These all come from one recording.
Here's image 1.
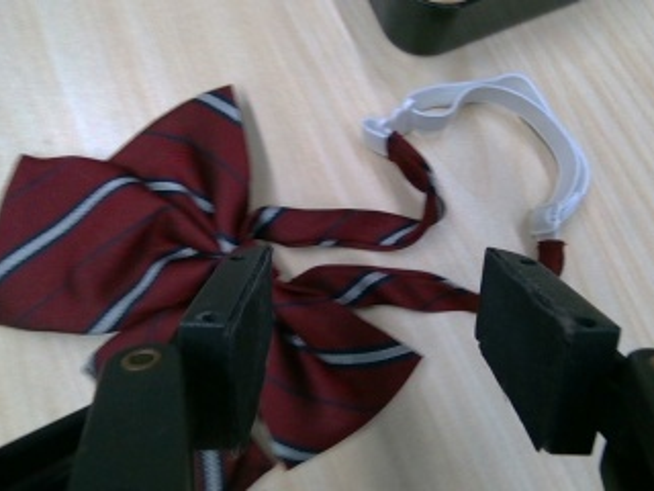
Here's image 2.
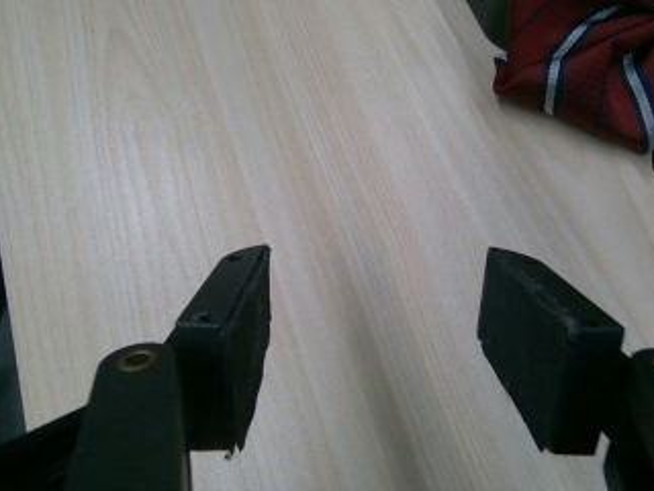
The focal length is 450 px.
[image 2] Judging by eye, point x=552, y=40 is 166 millimeters from the camera.
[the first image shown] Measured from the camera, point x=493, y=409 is 150 millimeters away.
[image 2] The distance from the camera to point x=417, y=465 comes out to 153 millimeters.
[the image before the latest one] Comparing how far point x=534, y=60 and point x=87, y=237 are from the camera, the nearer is point x=87, y=237.
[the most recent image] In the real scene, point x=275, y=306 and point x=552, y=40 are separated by 146 millimeters, point to point.
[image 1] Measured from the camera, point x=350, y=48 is 172 millimeters away.
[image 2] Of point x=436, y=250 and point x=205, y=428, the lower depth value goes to point x=205, y=428.
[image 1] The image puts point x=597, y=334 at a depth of 67 millimeters.
